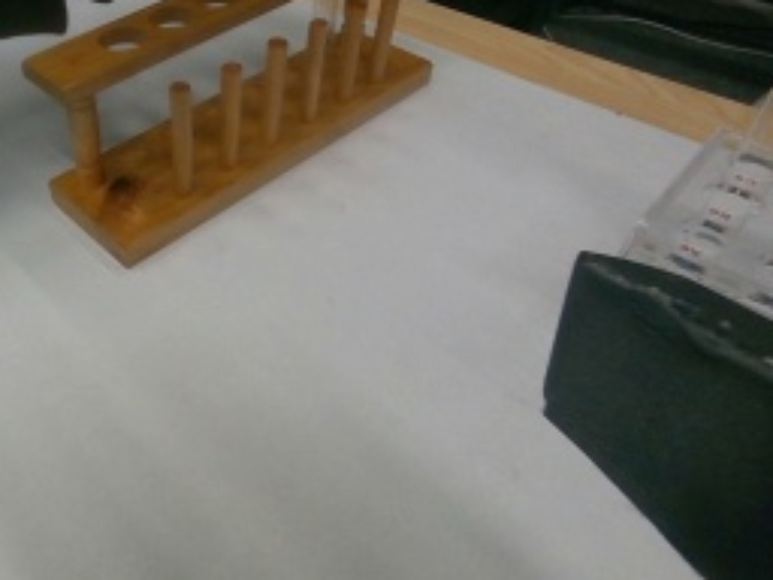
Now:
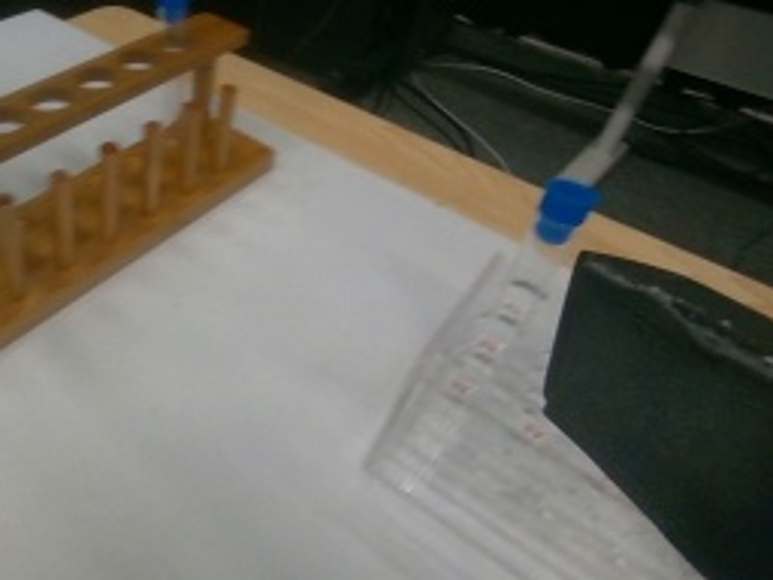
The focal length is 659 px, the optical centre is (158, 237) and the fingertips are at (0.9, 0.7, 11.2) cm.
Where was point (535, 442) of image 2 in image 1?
out of view
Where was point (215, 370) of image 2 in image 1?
[388, 266]
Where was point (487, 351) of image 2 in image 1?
[721, 220]
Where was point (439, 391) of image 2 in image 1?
[665, 253]
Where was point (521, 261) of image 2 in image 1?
[747, 139]
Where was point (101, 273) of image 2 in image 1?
[262, 176]
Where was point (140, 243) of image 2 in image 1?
[299, 149]
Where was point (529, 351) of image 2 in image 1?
out of view
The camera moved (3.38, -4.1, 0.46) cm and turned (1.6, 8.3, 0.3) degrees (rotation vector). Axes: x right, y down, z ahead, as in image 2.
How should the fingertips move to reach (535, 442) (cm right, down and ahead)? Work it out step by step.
Same point in image 1: out of view, so can't triangulate
Estimated depth ≈ 20.8 cm
Right of the camera = (x − centre x) × depth / focal length = (535 − 158) × 20.8 / 659 = 11.9 cm
Down from the camera = (y − centre y) × depth / focal length = (442 − 237) × 20.8 / 659 = 6.5 cm
Offset = (right, down, depth) − fingertips = (11.9, 6.5, 20.8) − (0.9, 0.7, 11.2) = (11.0, 5.8, 9.6) cm
Is that point where the fingertips would close? no
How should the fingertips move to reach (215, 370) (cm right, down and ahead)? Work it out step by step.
Same point in image 1: (388, 266)
Lens distortion: small
With the camera's turn undone = (388, 266) rotated by (-1.6, -8.3, -0.3) degrees = (286, 282)
Parallax in y = 282 − 370 = -88 px
Pixels from centre = 282 − 237 = 45 px
Depth = (focal length × move down − pixels from centre × move ahead) / parallax = (659 × (-4.1) − 45 × 0.46) / (-88) = (-2701.9 − 20.7) / (-88) = -2722.6 / (-88) = 30.9 cm
Right of the camera = (x − centre x) × depth / focal length = (215 − 158) × 30.9 / 659 = 2.7 cm
Down from the camera = (y − centre y) × depth / focal length = (370 − 237) × 30.9 / 659 = 6.2 cm
Offset = (right, down, depth) − fingertips = (2.7, 6.2, 30.9) − (0.9, 0.7, 11.2) = (1.8, 5.5, 19.7) cm
Is that point where the fingertips would close? no
